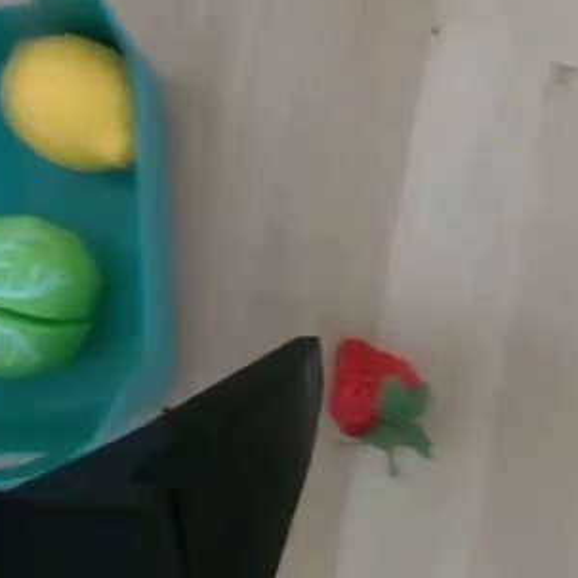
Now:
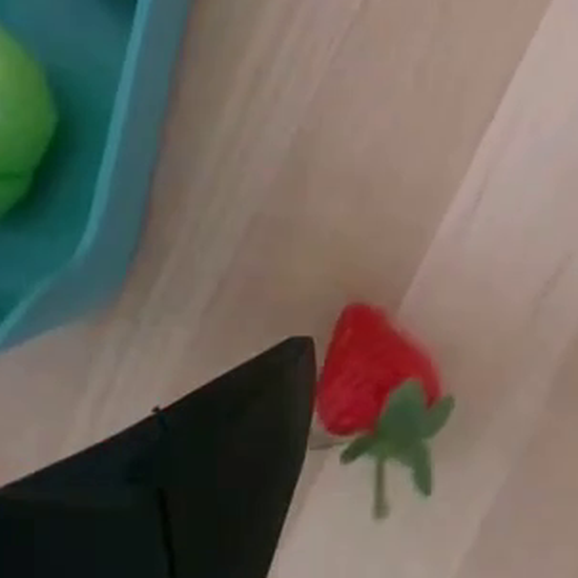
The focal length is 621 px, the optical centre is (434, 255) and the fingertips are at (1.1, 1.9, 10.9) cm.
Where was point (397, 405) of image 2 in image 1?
[390, 400]
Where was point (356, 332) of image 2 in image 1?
[350, 360]
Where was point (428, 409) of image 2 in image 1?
[411, 396]
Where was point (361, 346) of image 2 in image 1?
[354, 366]
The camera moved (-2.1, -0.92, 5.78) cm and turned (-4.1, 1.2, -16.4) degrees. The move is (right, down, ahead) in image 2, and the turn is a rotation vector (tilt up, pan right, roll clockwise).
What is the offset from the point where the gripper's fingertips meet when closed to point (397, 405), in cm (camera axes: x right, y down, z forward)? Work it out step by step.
Match in image 1: (390, 400)
Lens distortion: small
Without the rotation = (390, 400) rotated by (4.1, -1.2, 16.4) degrees = (345, 335)
Shift in y = 335 − 405 = -70 px
Pixels from centre = 335 − 255 = 80 px
Depth = (focal length × move down − pixels from centre × move ahead) ÷ shift = (621 × (-0.92) − 80 × 5.78) ÷ (-70) = (-571.32 − 462.4) ÷ (-70) = -1033.72 ÷ (-70) = 14.8 cm
Right of the camera = (x − centre x) × depth ÷ focal length = (397 − 434) × 14.8 ÷ 621 = -0.9 cm
Down from the camera = (y − centre y) × depth ÷ focal length = (405 − 255) × 14.8 ÷ 621 = 3.6 cm
Offset = (right, down, depth) − fingertips = (-0.9, 3.6, 14.8) − (1.1, 1.9, 10.9) = (-2.0, 1.7, 3.9) cm
If I closed now, would that point be between the fingertips? no
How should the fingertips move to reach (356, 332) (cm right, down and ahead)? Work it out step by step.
Match in image 1: (350, 360)
Lens distortion: small
Without the rotation = (350, 360) rotated by (4.1, -1.2, 16.4) degrees = (318, 286)
Shift in y = 286 − 332 = -46 px
Pixels from centre = 286 − 255 = 31 px
Depth = (focal length × move down − pixels from centre × move ahead) ÷ shift = (621 × (-0.92) − 31 × 5.78) ÷ (-46) = (-571.32 − 179.18) ÷ (-46) = -750.5 ÷ (-46) = 16.3 cm
Right of the camera = (x − centre x) × depth ÷ focal length = (356 − 434) × 16.3 ÷ 621 = -2.0 cm
Down from the camera = (y − centre y) × depth ÷ focal length = (332 − 255) × 16.3 ÷ 621 = 2.0 cm
Offset = (right, down, depth) − fingertips = (-2.0, 2.0, 16.3) − (1.1, 1.9, 10.9) = (-3.1, 0.1, 5.4) cm
If I closed now, would that point be between the fingertips? no
